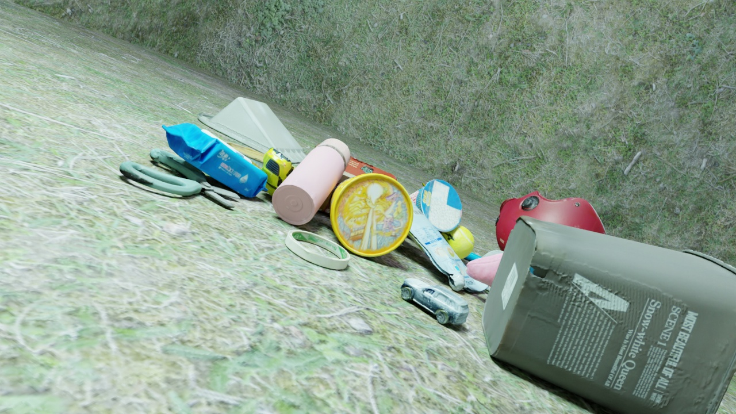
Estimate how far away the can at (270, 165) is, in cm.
90.0
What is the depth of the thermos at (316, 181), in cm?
82.4
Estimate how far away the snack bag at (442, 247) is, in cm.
85.5
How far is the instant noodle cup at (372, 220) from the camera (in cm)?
79.4
